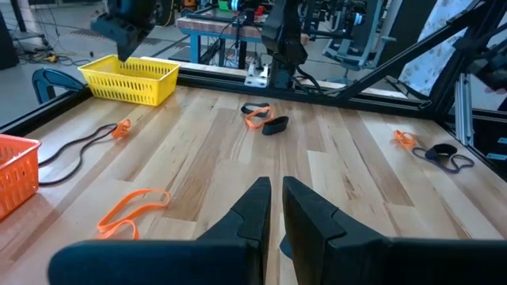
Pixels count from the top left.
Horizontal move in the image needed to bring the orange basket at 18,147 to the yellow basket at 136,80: right.
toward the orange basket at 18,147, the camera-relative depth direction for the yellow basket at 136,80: closer
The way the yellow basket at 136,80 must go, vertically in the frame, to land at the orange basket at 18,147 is down.
